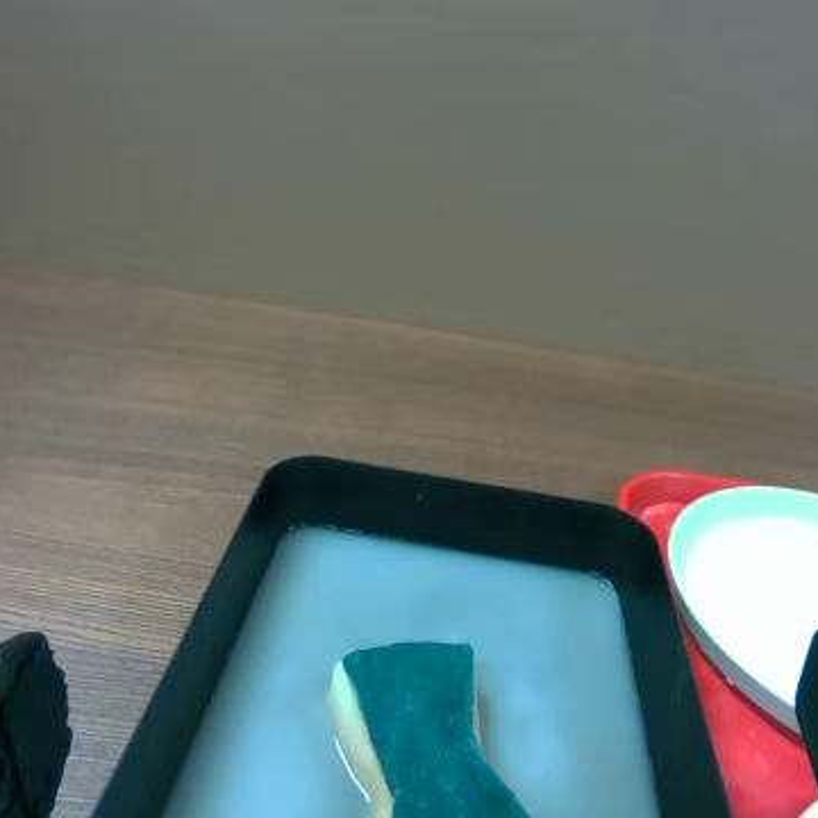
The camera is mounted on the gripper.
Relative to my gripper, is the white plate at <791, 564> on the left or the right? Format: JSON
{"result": "right"}
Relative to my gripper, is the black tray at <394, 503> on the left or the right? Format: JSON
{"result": "left"}
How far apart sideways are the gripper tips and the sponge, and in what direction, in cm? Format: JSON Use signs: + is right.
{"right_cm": -1.0}
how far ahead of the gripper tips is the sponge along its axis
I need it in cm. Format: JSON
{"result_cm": 12.0}
